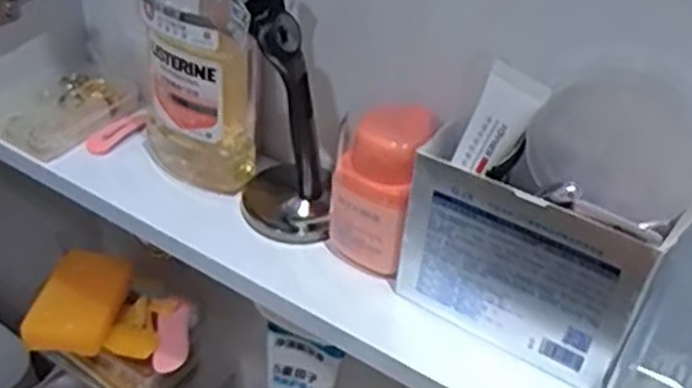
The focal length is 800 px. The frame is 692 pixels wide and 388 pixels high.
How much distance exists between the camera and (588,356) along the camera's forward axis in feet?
1.283

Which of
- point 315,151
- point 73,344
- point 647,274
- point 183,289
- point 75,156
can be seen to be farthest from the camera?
point 183,289

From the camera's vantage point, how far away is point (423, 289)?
0.431 metres

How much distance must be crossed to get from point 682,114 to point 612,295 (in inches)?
3.54

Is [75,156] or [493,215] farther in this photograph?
[75,156]

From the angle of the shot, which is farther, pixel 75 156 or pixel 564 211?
pixel 75 156

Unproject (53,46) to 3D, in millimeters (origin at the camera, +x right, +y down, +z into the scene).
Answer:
(-203, -103, 548)

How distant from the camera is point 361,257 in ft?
1.484

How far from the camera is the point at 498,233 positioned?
1.263ft

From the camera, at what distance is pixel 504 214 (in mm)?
376

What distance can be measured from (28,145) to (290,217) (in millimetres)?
180

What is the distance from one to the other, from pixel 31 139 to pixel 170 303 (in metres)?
0.185

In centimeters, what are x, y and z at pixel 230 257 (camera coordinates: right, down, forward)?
(-6.8, 3.7, 46.7)

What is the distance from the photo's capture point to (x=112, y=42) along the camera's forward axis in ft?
1.900

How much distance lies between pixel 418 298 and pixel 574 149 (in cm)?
11.5

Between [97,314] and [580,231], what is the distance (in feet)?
1.250

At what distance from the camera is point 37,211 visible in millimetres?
1508

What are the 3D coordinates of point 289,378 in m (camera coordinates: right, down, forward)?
(-0.037, 0.121, 0.525)

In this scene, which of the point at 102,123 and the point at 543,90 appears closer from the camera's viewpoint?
the point at 543,90

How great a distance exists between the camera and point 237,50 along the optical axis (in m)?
0.425

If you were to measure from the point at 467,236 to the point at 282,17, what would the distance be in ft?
0.494

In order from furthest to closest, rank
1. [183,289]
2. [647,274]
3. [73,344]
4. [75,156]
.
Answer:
[183,289], [73,344], [75,156], [647,274]

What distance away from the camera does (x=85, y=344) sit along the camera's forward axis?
1.946ft
